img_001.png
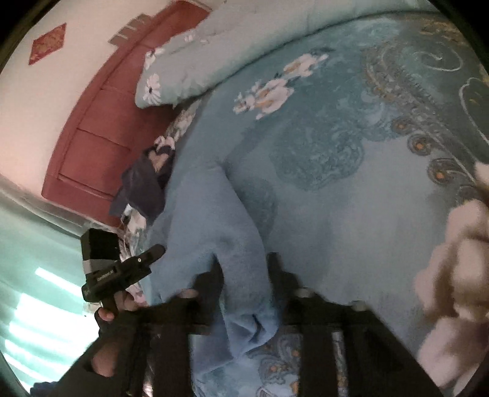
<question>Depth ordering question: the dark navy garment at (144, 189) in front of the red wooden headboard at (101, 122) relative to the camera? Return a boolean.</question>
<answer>True</answer>
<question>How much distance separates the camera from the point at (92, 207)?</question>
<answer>It's about 0.76 meters away.</answer>
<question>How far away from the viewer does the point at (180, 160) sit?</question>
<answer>The point at (180, 160) sits about 0.49 meters away.</answer>
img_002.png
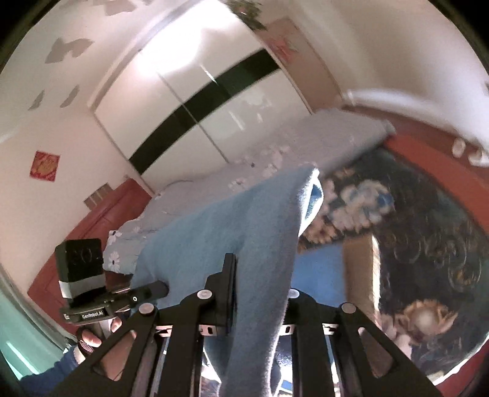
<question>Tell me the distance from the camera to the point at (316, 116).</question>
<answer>Looks like 1.23 meters.</answer>
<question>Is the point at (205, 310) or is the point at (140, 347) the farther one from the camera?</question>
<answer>The point at (205, 310), it's more distant.</answer>
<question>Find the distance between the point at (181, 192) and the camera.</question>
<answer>The depth is 1.72 meters.</answer>
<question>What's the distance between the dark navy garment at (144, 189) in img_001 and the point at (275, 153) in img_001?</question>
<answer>It comes to 0.40 meters.</answer>
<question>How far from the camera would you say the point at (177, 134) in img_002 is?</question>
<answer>The point at (177, 134) in img_002 sits about 1.85 meters away.</answer>
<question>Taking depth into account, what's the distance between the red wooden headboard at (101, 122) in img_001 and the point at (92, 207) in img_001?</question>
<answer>Around 0.46 meters.</answer>
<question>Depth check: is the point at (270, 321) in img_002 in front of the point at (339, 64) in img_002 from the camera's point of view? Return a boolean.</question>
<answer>True</answer>
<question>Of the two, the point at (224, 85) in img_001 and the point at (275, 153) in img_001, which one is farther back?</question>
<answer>The farther one is the point at (224, 85) in img_001.</answer>
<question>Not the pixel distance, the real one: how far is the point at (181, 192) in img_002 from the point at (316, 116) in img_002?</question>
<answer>Straight line: 1.36 meters.</answer>
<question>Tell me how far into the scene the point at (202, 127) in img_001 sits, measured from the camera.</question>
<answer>I'd say 0.46 meters.</answer>
